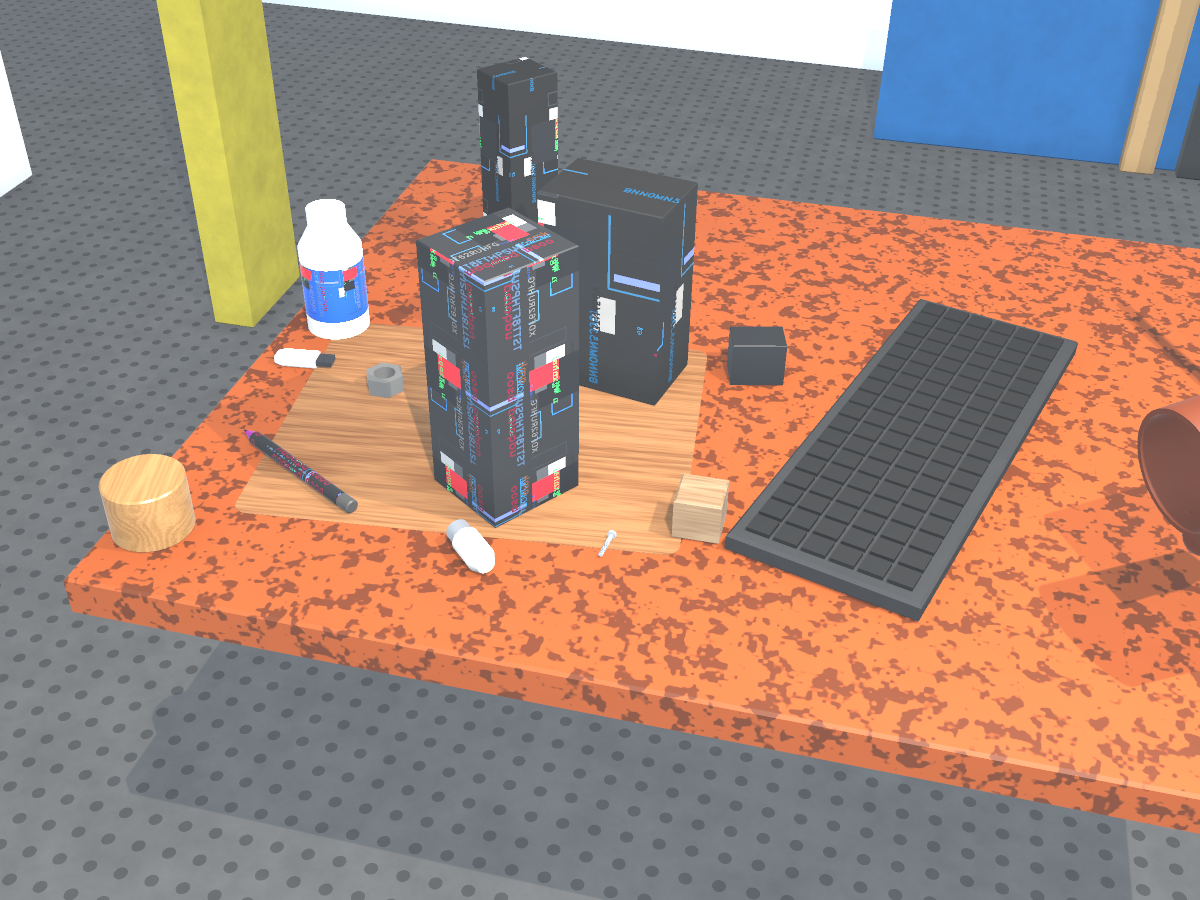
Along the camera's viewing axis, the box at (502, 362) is 2.6 feet out.
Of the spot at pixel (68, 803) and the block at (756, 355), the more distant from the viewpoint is the spot at pixel (68, 803).
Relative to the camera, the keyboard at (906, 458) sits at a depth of 3.0 feet.
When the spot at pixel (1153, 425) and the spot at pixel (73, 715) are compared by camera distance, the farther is the spot at pixel (73, 715).
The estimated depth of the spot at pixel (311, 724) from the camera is 5.4 feet.
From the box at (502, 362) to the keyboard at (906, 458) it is 1.0 feet.
